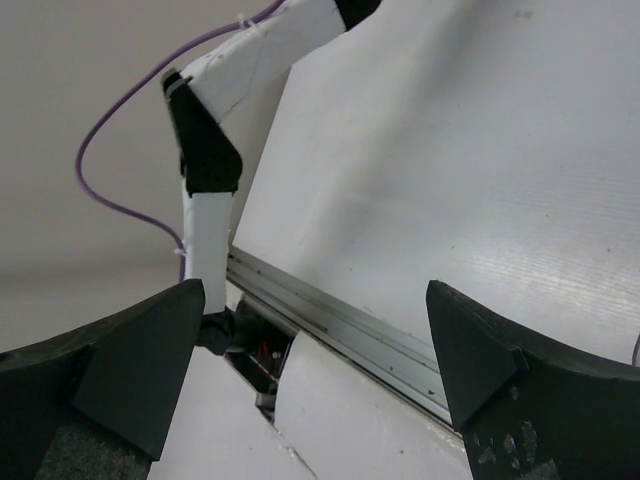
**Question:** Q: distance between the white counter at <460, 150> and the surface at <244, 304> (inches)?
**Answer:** 18.9 inches

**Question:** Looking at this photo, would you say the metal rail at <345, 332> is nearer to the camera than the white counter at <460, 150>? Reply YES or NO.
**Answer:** NO

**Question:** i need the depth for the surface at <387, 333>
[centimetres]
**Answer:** 46.7 centimetres

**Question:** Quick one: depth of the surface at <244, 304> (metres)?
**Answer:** 0.740 metres

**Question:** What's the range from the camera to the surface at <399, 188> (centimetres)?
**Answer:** 51.0 centimetres

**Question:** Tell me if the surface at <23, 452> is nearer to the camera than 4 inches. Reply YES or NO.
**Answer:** YES

